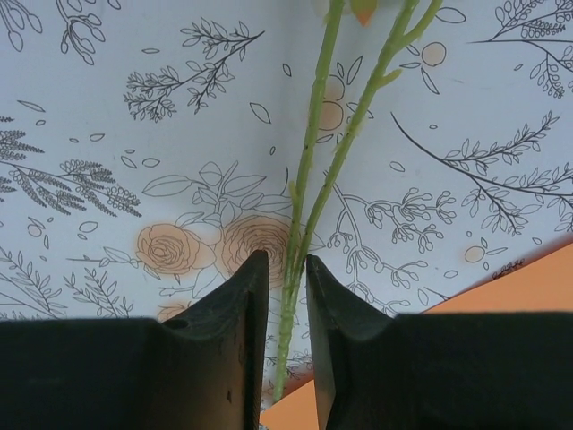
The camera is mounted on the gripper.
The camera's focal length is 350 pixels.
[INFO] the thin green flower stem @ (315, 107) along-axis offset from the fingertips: 3 cm.
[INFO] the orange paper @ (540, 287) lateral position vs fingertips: 12 cm to the right.
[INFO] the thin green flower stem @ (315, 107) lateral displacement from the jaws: 1 cm to the right.
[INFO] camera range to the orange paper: 16 cm.
